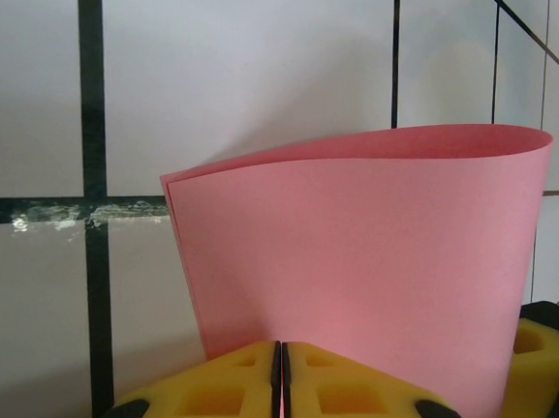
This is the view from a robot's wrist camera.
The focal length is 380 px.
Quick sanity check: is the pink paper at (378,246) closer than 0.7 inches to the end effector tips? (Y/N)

N

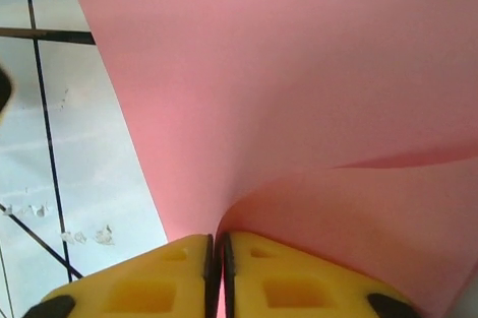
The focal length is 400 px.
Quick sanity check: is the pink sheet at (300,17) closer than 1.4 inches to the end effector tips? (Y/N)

N

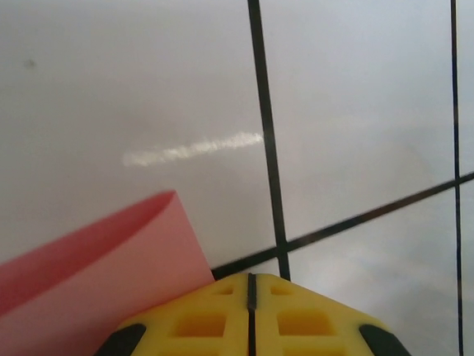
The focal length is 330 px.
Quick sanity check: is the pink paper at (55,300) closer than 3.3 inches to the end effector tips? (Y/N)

Y

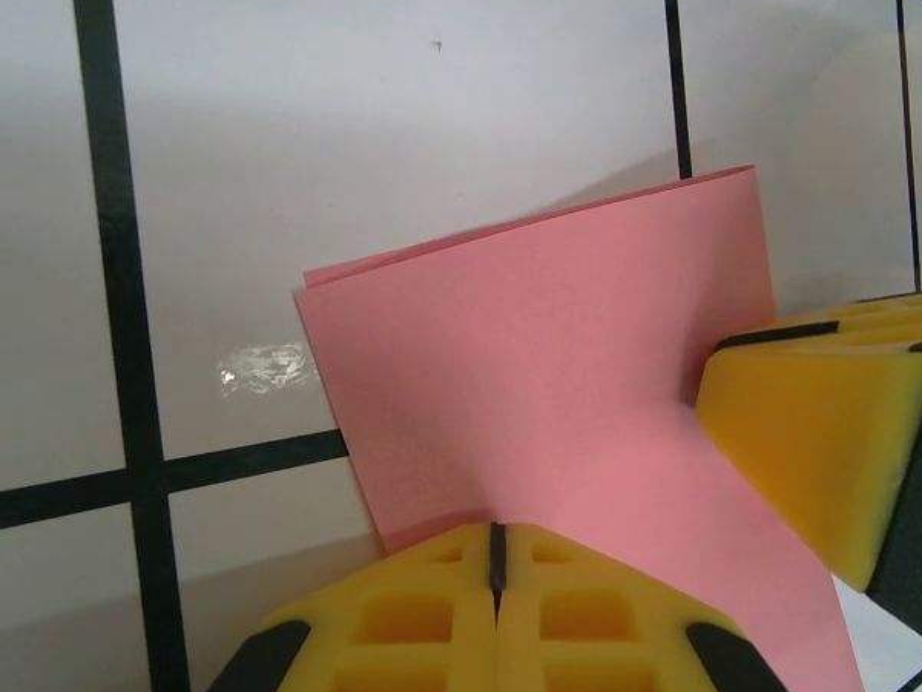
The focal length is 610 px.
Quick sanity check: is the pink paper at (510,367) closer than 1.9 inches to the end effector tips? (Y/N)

Y

